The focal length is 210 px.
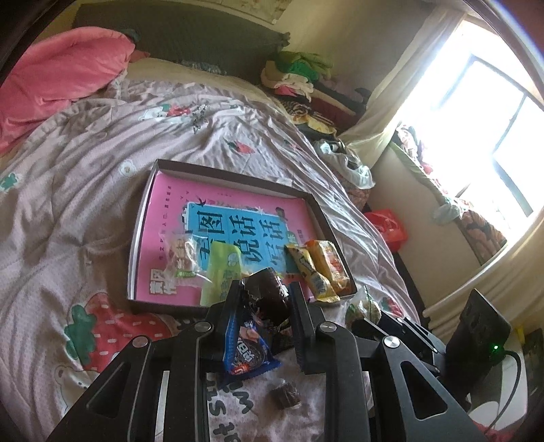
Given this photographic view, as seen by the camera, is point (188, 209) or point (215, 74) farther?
point (215, 74)

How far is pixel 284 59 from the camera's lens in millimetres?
1372

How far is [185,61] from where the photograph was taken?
1197 millimetres

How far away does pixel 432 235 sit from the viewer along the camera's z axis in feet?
4.046

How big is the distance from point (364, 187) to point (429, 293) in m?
0.972

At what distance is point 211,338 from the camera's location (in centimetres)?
7.3

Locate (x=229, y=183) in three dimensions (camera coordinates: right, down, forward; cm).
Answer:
(-6.7, -8.7, 35.7)

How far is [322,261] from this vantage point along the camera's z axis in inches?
12.41

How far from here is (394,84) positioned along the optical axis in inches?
47.64

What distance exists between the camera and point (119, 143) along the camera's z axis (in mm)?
286

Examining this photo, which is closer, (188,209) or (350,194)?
(188,209)

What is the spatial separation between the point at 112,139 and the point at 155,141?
92 mm

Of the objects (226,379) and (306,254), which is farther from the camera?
(306,254)

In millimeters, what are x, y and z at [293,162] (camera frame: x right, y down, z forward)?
(76, -207, 589)

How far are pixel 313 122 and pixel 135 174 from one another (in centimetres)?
159.9

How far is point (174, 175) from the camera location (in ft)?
1.013

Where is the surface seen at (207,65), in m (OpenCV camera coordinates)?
(-0.497, -1.378, 1.272)

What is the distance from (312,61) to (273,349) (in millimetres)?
1956

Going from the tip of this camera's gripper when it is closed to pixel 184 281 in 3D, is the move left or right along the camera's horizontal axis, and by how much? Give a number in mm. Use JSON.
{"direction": "left", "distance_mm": 86}

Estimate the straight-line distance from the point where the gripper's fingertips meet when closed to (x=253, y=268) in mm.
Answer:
145

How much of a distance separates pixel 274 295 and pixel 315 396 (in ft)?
0.642

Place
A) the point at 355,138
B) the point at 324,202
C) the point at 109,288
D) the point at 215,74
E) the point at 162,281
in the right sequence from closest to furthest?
the point at 109,288 < the point at 162,281 < the point at 324,202 < the point at 215,74 < the point at 355,138

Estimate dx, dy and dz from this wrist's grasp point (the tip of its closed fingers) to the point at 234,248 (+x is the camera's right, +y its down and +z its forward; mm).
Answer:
(-40, -17, 115)

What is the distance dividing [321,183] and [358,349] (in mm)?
539

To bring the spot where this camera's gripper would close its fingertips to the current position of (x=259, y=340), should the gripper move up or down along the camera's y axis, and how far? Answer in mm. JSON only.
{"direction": "down", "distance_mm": 78}

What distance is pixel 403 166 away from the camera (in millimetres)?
1453

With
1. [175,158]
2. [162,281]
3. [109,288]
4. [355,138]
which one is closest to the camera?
[109,288]
